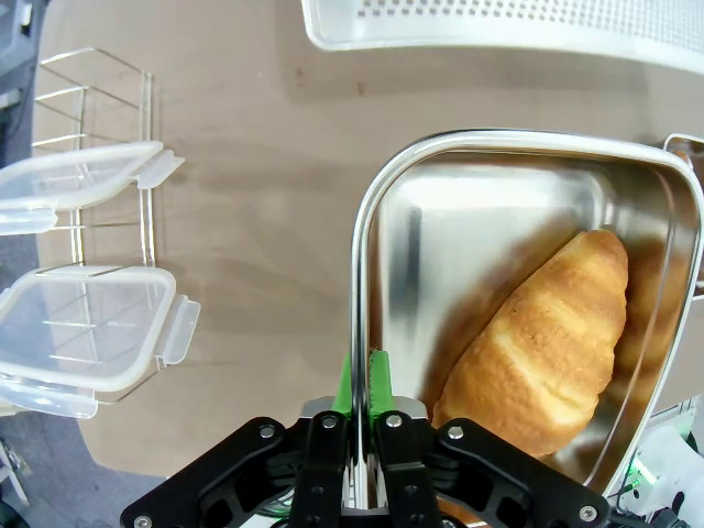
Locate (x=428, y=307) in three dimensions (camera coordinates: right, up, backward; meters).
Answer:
(0.036, -0.020, -0.185)

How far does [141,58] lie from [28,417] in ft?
6.00

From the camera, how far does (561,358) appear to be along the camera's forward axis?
148 millimetres

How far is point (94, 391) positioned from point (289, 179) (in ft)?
0.80

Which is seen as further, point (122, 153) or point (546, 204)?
point (122, 153)

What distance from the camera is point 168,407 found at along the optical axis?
1.272 ft

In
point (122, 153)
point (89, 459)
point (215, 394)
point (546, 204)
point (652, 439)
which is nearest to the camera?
point (546, 204)

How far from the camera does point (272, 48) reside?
1.102 ft

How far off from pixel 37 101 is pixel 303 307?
0.39 meters

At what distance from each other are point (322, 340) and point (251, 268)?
0.318 feet

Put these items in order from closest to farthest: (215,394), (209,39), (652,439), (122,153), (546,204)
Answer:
(546,204) < (122,153) < (209,39) < (215,394) < (652,439)

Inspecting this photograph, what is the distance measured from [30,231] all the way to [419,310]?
22.6cm

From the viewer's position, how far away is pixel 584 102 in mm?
351

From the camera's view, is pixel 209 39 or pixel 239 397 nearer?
pixel 209 39

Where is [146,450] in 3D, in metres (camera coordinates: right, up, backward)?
(-0.245, -0.220, -0.396)

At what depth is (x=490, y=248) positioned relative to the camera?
17.7 cm

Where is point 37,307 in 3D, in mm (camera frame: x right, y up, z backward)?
(-292, -39, -287)

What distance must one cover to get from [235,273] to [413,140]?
0.681 ft

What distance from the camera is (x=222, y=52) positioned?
1.097 ft

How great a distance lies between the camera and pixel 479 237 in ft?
0.58

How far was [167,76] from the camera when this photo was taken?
0.34 m

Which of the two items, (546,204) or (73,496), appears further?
(73,496)

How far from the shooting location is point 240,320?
37.5 centimetres
